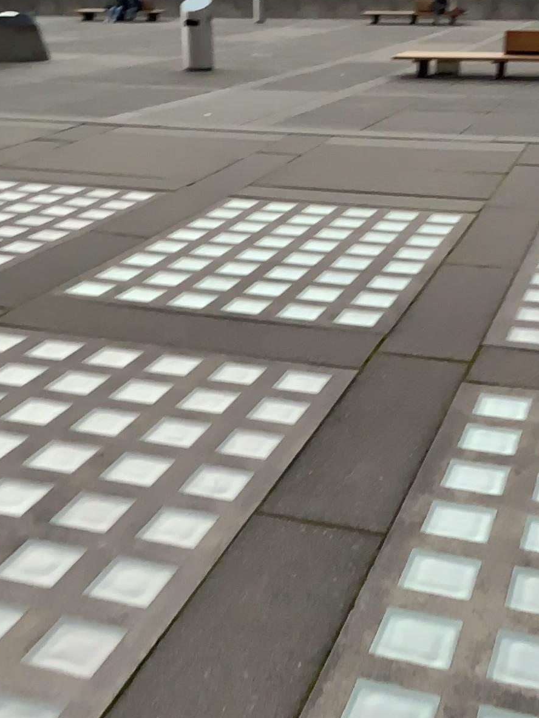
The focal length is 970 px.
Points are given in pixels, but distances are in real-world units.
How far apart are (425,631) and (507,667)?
213 millimetres

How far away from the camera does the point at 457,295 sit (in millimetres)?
4478

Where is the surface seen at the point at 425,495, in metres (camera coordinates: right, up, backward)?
(0.46, -0.40, -2.84)

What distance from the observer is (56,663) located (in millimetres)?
2194

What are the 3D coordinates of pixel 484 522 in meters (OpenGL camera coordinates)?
(0.61, -0.46, -2.70)

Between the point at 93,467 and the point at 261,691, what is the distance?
116 centimetres

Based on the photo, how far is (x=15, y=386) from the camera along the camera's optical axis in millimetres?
3662

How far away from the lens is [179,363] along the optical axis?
381 centimetres

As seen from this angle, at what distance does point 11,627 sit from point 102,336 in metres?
1.94

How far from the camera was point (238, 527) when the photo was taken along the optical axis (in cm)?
269

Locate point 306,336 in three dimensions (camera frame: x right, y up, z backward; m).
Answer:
(0.16, 0.09, -4.06)

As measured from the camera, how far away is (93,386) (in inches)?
143

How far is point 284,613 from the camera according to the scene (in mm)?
2326

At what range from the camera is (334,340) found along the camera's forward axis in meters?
4.00

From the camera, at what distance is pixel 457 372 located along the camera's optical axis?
12.1 feet
